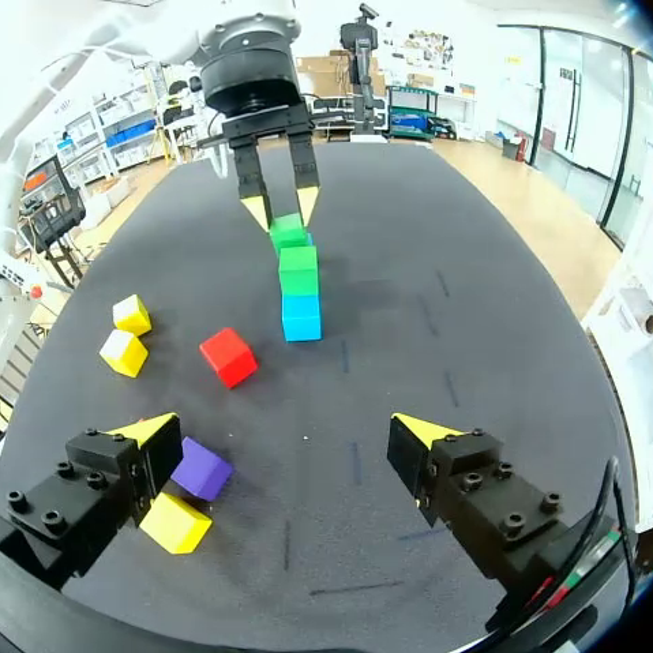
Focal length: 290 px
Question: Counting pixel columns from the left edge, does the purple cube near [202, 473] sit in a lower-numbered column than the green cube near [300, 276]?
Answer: yes

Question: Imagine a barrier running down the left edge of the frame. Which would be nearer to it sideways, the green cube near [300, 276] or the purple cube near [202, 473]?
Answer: the purple cube

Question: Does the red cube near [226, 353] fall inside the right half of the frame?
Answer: no

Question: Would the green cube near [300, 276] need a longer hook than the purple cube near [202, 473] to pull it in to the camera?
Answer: yes

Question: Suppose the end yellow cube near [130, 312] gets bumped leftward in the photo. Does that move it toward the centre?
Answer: no

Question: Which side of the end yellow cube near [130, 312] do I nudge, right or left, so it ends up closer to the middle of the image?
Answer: left

